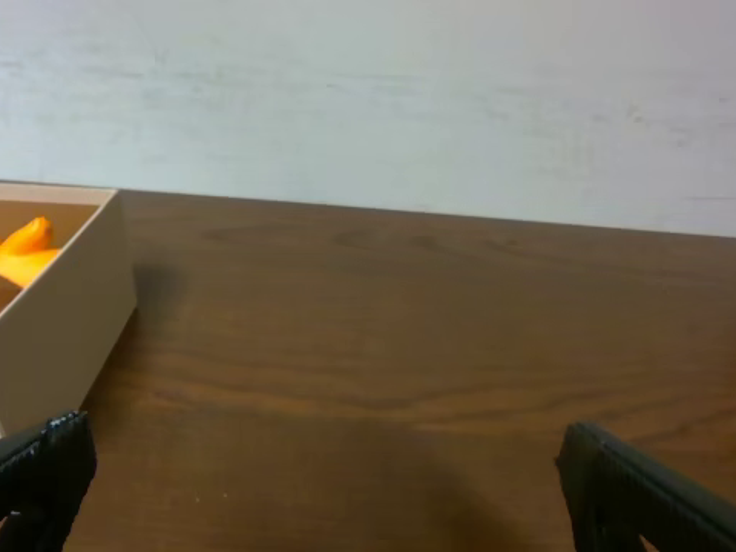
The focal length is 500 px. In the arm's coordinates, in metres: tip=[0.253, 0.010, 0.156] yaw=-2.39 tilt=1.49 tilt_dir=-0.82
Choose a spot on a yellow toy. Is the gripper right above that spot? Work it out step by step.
Yellow toy: at (17, 258)
Spot straight below the gripper: below the picture
Offset right in the picture: about -0.210 m
Offset up in the picture: about 0.234 m
Picture right, in the arm's axes = (cos(yaw), sin(yaw)) = (cos(-2.39), sin(-2.39)) = (-0.731, -0.683)
Picture up, in the arm's axes = (-sin(yaw), cos(yaw)) = (0.683, -0.731)
Move = offset right * picture right + offset up * picture up = -0.210 * (-0.731, -0.683) + 0.234 * (0.683, -0.731) = (0.313, -0.028) m
Target = tip + move = (0.253, 0.010) + (0.313, -0.028) = (0.566, -0.018) m
Length of the move = sqrt(0.313^2 + (-0.028)^2) = 0.314 m
Lined up (within 0.02 m)? 0.314 >= 0.02, so no
